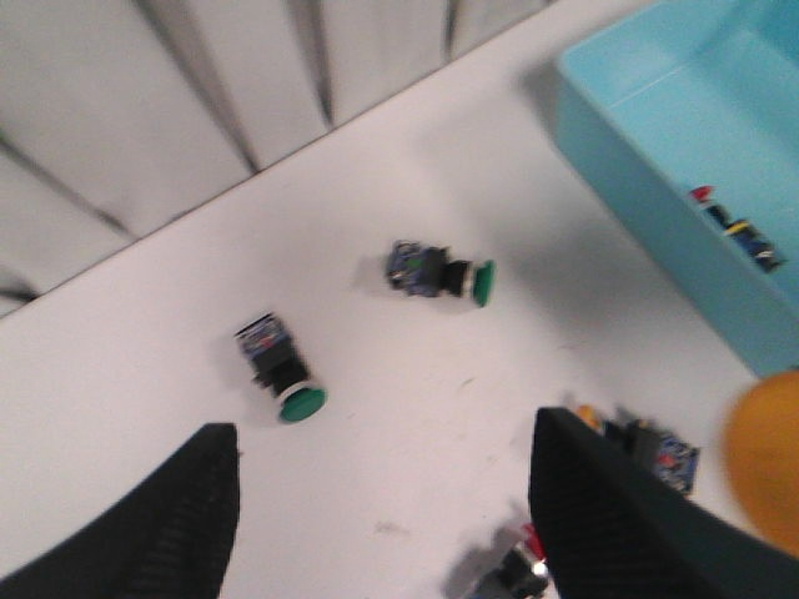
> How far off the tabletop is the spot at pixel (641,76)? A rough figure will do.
Its height is 17 millimetres.
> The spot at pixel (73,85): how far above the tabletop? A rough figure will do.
It's 199 millimetres up.
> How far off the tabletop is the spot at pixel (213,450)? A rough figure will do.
Its height is 366 millimetres.
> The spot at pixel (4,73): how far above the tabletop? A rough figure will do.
Its height is 221 millimetres.
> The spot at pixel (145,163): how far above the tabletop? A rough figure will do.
Its height is 100 millimetres.
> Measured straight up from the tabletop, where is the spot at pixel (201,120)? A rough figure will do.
It's 112 millimetres up.
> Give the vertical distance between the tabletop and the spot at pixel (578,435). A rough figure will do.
It's 358 millimetres up.
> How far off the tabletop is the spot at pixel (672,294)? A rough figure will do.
It's 0 millimetres up.
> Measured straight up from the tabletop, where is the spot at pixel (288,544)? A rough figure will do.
It's 0 millimetres up.
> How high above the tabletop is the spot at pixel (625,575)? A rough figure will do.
It's 374 millimetres up.
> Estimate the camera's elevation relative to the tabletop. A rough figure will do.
It's 461 millimetres up.
